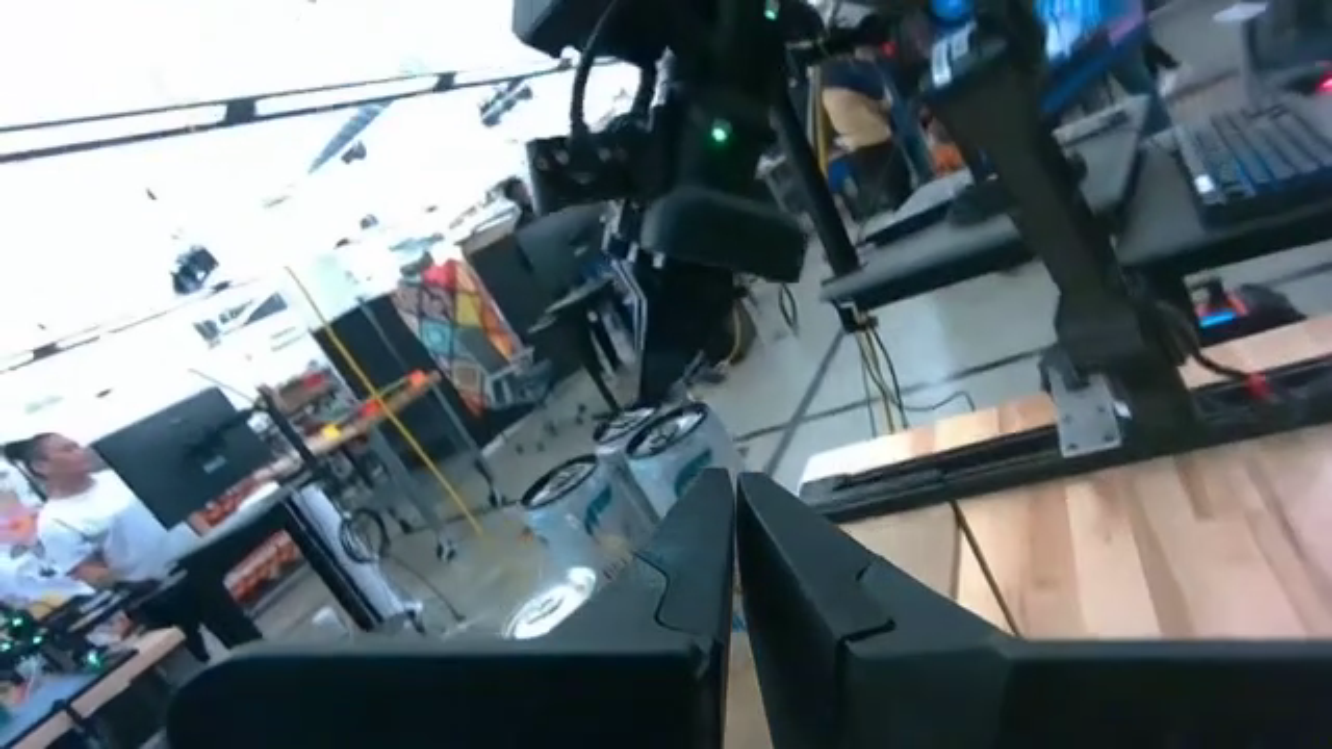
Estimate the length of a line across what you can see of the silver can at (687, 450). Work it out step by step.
Real size ~ 5.3 cm
Edge pixels: (635, 480), (725, 429)
Size in the image = sqrt((725 - 635)**2 + (480 - 429)**2) = 103 px
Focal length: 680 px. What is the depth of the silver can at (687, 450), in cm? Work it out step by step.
Distance from the camera = focal length * real size / size in the image = 680 * 5.3 / 103 = 35.0 cm
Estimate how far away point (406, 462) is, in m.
4.019
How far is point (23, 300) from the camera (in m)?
3.531
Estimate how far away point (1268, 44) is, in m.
2.661
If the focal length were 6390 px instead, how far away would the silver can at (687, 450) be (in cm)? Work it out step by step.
Distance from the camera = focal length * real size / size in the image = 6390 * 5.3 / 103 = 328.8 cm
